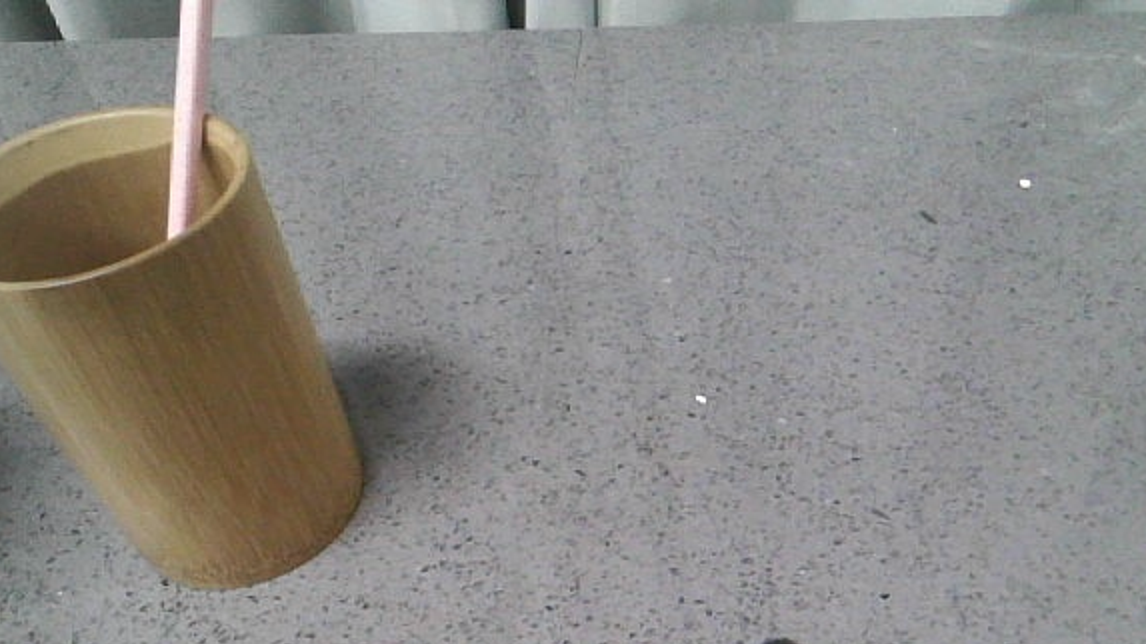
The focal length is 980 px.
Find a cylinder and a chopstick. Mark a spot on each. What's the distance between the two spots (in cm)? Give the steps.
Cylinder: pixel (171, 381), depth ≈ 25.5 cm
Chopstick: pixel (187, 119), depth ≈ 27.1 cm
Difference in the image plane ≈ 7.3 cm
Depth difference = 27.1 - 25.5 = 1.6 cm
Straight-line distance = √(difference in the image plane² + depth difference²) = √(7.3² + 1.6²) = 7.5 cm
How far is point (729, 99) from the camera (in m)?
0.519
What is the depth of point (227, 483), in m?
0.287
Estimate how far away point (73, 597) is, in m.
0.327
